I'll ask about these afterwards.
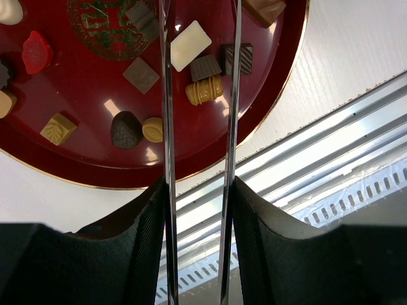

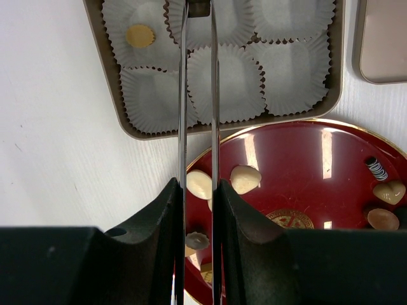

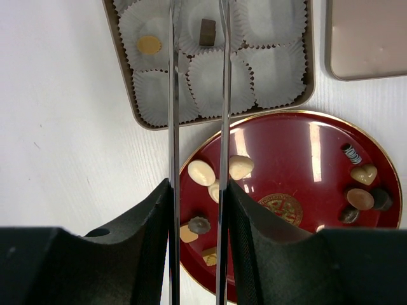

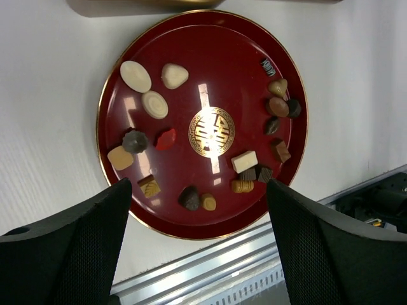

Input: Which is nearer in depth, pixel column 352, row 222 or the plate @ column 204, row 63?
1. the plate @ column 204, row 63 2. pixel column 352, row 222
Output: 2
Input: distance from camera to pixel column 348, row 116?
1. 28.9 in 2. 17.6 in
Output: 2
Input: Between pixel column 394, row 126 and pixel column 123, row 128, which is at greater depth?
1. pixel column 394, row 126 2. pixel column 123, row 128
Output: 1
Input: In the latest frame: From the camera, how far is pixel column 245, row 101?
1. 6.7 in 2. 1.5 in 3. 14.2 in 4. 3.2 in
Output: 3
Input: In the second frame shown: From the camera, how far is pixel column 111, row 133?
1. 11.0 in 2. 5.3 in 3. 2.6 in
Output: 1
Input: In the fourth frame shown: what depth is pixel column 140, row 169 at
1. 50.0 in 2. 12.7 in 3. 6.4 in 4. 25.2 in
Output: 2
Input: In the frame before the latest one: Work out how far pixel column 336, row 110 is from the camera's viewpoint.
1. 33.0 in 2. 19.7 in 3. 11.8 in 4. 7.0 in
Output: 3
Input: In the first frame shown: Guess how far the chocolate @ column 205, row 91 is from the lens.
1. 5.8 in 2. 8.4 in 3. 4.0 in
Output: 2
